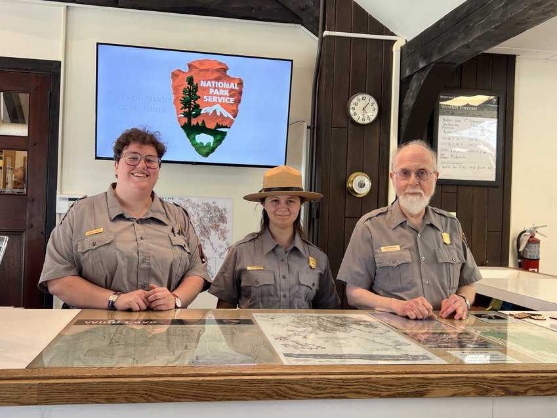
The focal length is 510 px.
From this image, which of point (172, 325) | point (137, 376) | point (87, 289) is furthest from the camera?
point (87, 289)

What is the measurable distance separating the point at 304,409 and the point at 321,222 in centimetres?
254

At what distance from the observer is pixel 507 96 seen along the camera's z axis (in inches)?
153

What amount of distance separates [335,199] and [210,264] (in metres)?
1.07

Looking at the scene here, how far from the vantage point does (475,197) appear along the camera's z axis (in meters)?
3.86

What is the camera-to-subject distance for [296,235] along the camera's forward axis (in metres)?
2.36

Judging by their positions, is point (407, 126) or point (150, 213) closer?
point (150, 213)

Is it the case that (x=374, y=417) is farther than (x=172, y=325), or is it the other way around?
(x=172, y=325)

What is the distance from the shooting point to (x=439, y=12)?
3083mm

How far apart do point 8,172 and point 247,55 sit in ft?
6.35

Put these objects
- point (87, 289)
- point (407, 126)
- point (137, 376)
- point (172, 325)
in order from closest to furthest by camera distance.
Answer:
point (137, 376), point (172, 325), point (87, 289), point (407, 126)

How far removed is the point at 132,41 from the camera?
3.77 meters

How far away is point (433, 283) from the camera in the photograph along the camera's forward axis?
2111 millimetres

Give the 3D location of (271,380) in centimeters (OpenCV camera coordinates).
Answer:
(-1, 36, 108)

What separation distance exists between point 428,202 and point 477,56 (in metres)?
2.19

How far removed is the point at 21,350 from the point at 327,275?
1.44 metres

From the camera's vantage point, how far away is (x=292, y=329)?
150cm

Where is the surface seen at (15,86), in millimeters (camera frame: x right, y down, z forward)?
(-1885, -874, 3650)

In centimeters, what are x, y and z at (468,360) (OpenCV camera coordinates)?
(46, 37, 123)

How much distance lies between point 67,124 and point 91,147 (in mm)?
235

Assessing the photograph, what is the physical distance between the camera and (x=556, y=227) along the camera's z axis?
4.01 meters

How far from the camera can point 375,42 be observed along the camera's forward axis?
144 inches

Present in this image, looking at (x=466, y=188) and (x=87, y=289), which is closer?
(x=87, y=289)
